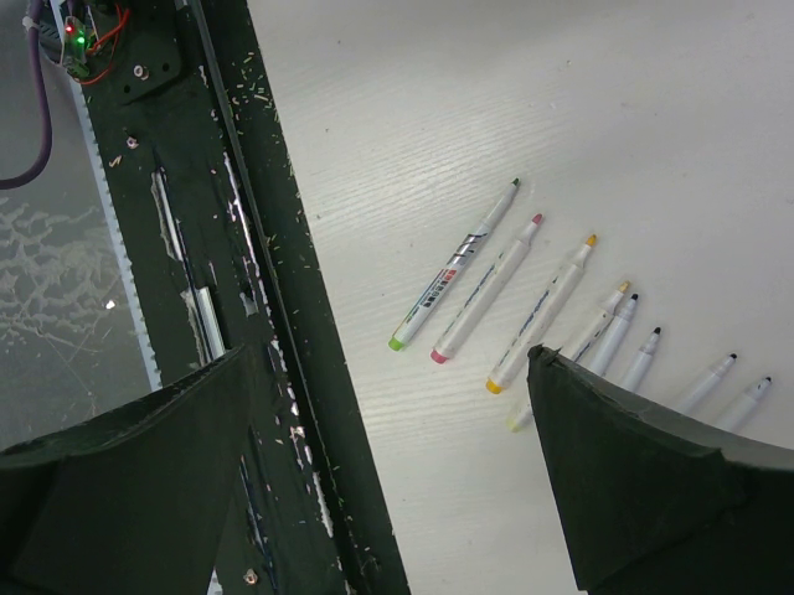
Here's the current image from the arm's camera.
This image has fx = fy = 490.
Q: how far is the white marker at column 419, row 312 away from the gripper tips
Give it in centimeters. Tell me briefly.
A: approx 16.2 centimeters
